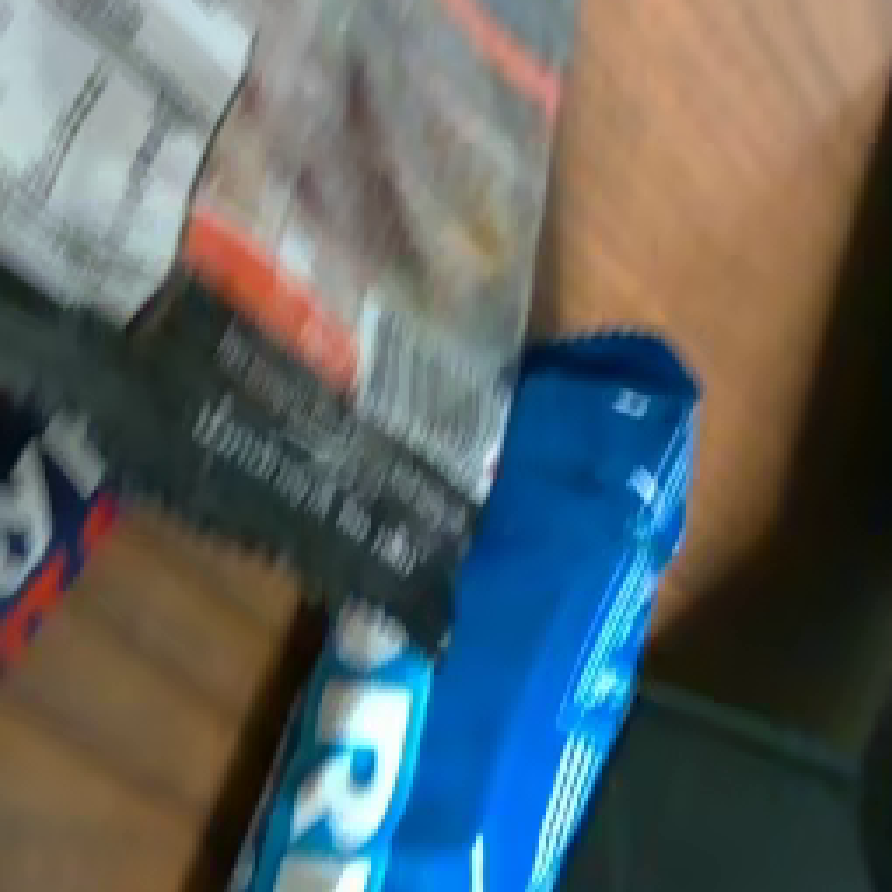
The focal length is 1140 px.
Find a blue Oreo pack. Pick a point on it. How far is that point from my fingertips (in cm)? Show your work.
Where the fingertips would meet: at (319, 730), depth ≈ 9.5 cm
Blue Oreo pack: at (442, 746), depth ≈ 15.2 cm
Forward = object depth - fingertip depth = 15.2 - 9.5 = 5.7 cm
Right of the fingertips ≈ 1.6 cm
Down from the fingertips ≈ 2.3 cm
Distance = √(forward² + right² + down²) = √(5.7² + 1.6² + 2.3²) = 6.4 cm
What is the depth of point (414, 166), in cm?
14.6
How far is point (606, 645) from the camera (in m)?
0.157
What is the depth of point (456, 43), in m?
0.159
